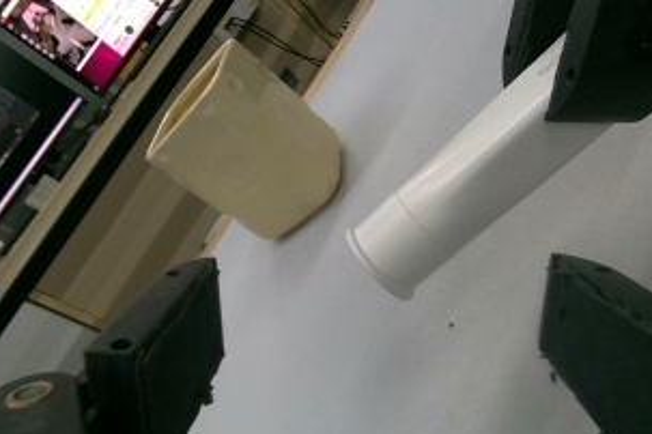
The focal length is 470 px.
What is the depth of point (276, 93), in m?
0.308
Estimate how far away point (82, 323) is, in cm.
133.3
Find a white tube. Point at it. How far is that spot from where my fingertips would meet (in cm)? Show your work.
Where the fingertips would meet: pixel (374, 289), depth: about 11.4 cm
White tube: pixel (508, 149), depth: about 11.2 cm
Forward = object depth - fingertip depth = 11.2 - 11.4 = -0.2 cm
Right of the fingertips: about 3.2 cm
Down from the fingertips: about -3.4 cm
Total distance = sqrt(forward^2 + right^2 + down^2) = sqrt((-0.2)^2 + 3.2^2 + (-3.4)^2) = 4.7 cm
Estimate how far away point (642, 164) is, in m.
0.168
